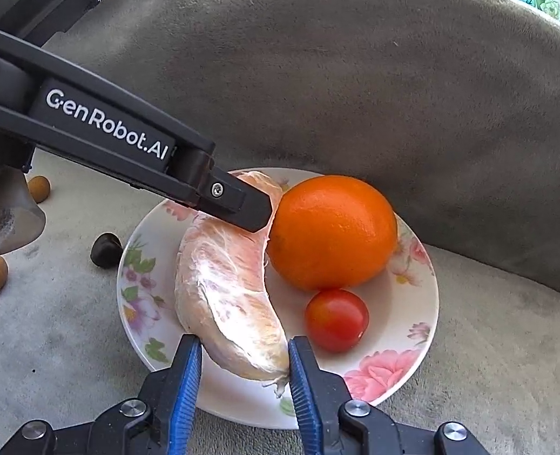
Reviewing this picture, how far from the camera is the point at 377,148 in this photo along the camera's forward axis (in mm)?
214

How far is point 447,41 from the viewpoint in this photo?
0.150 m

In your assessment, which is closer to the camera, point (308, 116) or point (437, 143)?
point (437, 143)

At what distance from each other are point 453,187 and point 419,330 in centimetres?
10.8

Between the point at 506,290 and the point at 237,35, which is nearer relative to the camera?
the point at 237,35

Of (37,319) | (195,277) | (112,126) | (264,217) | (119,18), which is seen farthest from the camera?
(119,18)

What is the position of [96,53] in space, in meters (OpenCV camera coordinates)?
(-0.140, -0.144, 0.210)

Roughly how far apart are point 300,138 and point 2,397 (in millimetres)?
259

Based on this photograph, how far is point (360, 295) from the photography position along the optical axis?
0.616 feet

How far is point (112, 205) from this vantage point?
0.830 ft

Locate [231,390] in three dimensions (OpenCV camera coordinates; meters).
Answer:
(-0.019, 0.070, 0.129)

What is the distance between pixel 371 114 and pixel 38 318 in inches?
9.91

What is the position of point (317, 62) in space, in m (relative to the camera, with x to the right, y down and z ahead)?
(0.026, -0.103, 0.190)

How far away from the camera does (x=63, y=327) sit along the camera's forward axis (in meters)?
0.165

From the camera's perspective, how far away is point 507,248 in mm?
213

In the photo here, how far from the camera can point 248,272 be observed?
0.429 ft

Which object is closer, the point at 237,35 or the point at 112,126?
the point at 112,126

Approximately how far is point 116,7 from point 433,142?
0.240m

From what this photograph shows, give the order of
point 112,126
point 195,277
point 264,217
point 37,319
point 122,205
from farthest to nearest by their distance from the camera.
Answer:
1. point 122,205
2. point 37,319
3. point 264,217
4. point 195,277
5. point 112,126

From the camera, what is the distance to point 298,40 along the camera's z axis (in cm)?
18.3

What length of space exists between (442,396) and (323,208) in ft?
0.403

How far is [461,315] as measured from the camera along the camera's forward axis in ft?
0.629

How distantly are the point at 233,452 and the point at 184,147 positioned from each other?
5.20 inches
